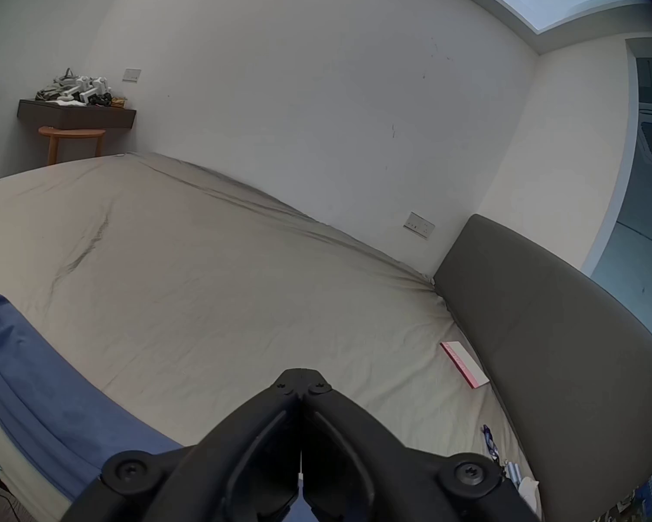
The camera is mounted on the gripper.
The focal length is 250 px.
If I drew a straight line from the spot at pixel (247, 93) to the spot at pixel (348, 213), how long would it be (m)? No need to be exact. Digits only.
0.9
The spot at pixel (221, 156) and the spot at pixel (319, 194): distance (m)? No need to be exact. Digits only.
0.6
Find the depth of the spot at pixel (285, 292). (in m) No need to be exact. Digits only.
0.6
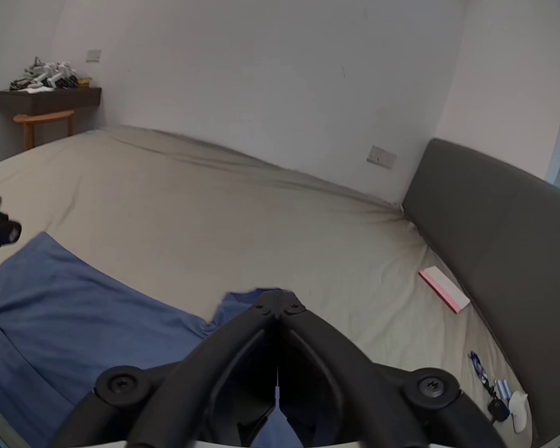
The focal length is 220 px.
If I drew a straight line from the spot at pixel (110, 282) to the spot at pixel (270, 101), how long would it be (m)? No need to be exact. Digits only.
1.1
The spot at pixel (188, 106) and the spot at pixel (358, 171): distance (m)? No need to be exact. Digits only.
1.1
Find the depth of the spot at pixel (110, 282). (in m) No need to be exact. Digits only.
0.4
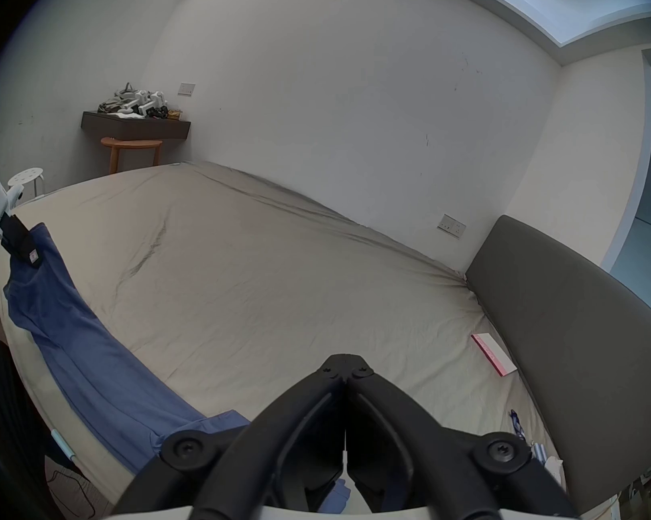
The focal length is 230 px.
If I drew a straight line from the spot at pixel (332, 214) to the spot at pixel (371, 132), how long would it be (m)? No need to be exact. Digits only.
0.5
The spot at pixel (400, 292) and the spot at pixel (465, 320): distance (m)? No need to be exact. Digits only.
0.3
Find the depth of the spot at pixel (400, 292). (in m) No need to be exact. Digits only.
0.8
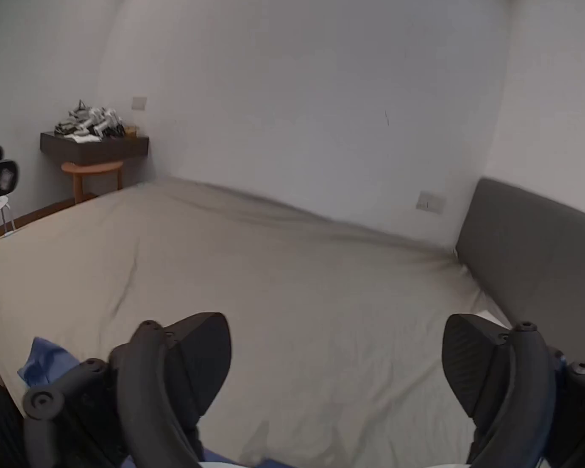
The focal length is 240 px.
If I drew a straight line from the spot at pixel (346, 102) to the spot at pixel (170, 117), how long would it be (m)? No need to be exact. Digits only.
1.2
The spot at pixel (512, 129) and the spot at pixel (452, 398): distance (m)? No need to be exact. Digits only.
1.3
Find the depth of the spot at pixel (287, 180). (in m) No need to be exact. Digits only.
1.4
